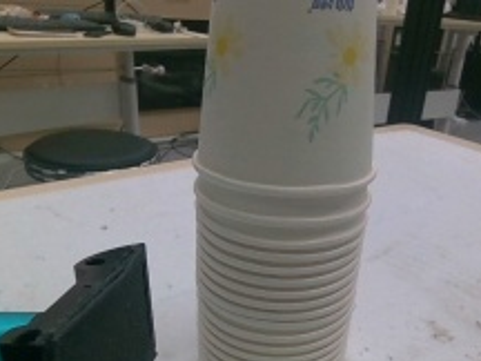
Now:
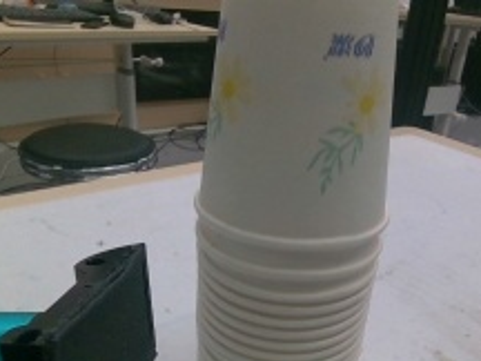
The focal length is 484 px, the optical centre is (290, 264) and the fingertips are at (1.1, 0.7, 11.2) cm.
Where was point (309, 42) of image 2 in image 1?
out of view
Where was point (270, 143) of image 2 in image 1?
[261, 92]
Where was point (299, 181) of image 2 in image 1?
[288, 130]
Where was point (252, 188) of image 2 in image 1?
[246, 137]
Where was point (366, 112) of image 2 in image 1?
[349, 64]
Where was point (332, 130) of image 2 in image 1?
[318, 80]
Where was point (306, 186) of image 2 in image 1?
[295, 134]
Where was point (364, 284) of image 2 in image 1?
[355, 234]
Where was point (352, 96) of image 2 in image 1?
[336, 48]
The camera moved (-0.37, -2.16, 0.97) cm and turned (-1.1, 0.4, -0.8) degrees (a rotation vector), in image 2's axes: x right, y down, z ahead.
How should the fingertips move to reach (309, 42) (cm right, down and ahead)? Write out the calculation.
Same point in image 1: out of view, so can't triangulate
Depth by eye ≈ 13.1 cm
Right of the camera = (x − centre x) × depth ÷ focal length = (309 − 290) × 13.1 ÷ 484 = 0.5 cm
Down from the camera = (y − centre y) × depth ÷ focal length = (42 − 264) × 13.1 ÷ 484 = -6.0 cm
From the fingertips = (right, down, depth) − fingertips = (0.5, -6.0, 13.1) − (1.1, 0.7, 11.2) = (-0.6, -6.7, 1.9) cm
If I closed now, would that point be between the fingertips? no
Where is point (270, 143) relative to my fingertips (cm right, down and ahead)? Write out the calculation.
Same point in image 1: (261, 92)
Lens distortion: small
Without the rotation = (261, 92) rotated by (1.1, -0.4, 0.8) degrees = (260, 81)
Disparity in y = 81 − 143 = -62 px
Pixels from centre = 81 − 264 = -183 px
Depth = (focal length × move down − pixels from centre × move ahead) ÷ disparity = (484 × (-2.16) − (-183) × 0.97) ÷ (-62) = (-1045.44 − (-177.51)) ÷ (-62) = -867.93 ÷ (-62) = 14.0 cm
Right of the camera = (x − centre x) × depth ÷ focal length = (270 − 290) × 14.0 ÷ 484 = -0.6 cm
Down from the camera = (y − centre y) × depth ÷ focal length = (143 − 264) × 14.0 ÷ 484 = -3.5 cm
From the fingertips = (right, down, depth) − fingertips = (-0.6, -3.5, 14.0) − (1.1, 0.7, 11.2) = (-1.7, -4.2, 2.8) cm
If I closed now, would that point be between the fingertips? no
